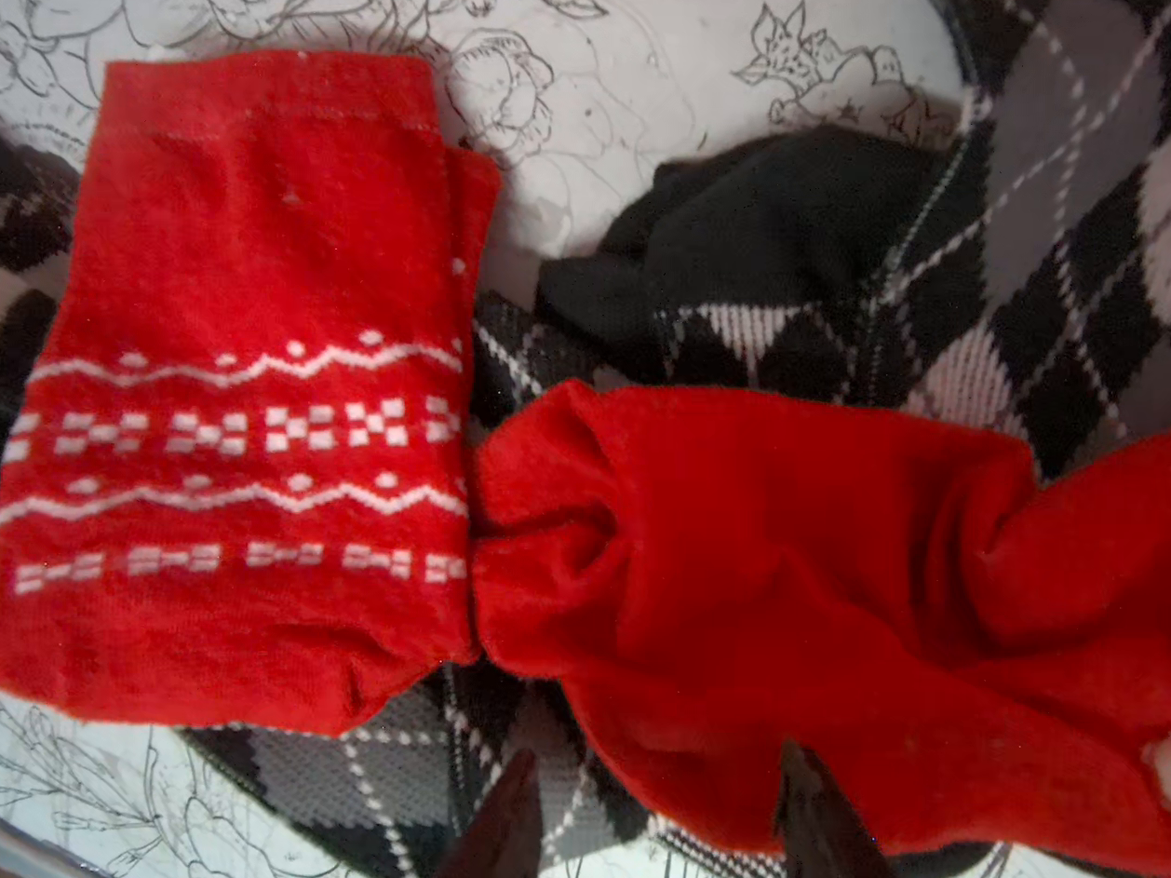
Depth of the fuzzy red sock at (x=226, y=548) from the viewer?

approx. 11.3 centimeters

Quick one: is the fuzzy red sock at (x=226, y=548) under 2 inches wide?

no

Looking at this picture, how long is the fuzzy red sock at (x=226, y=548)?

approx. 11.9 centimeters

